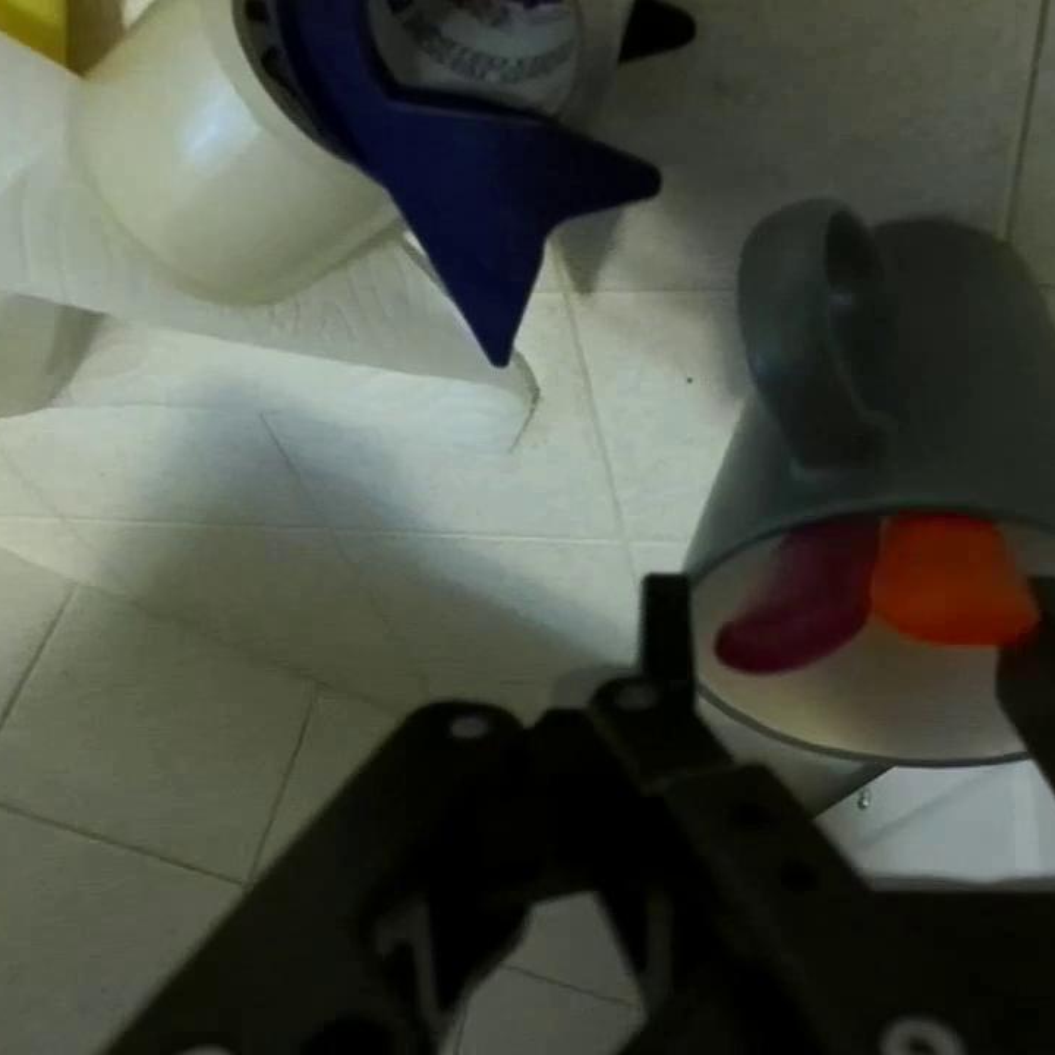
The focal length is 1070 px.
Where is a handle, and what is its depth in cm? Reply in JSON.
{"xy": [812, 280], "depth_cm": 17.3}
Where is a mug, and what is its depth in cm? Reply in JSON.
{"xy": [916, 415], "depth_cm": 18.3}
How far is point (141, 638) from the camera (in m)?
0.450
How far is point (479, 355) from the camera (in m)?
0.278
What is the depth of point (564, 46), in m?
0.172
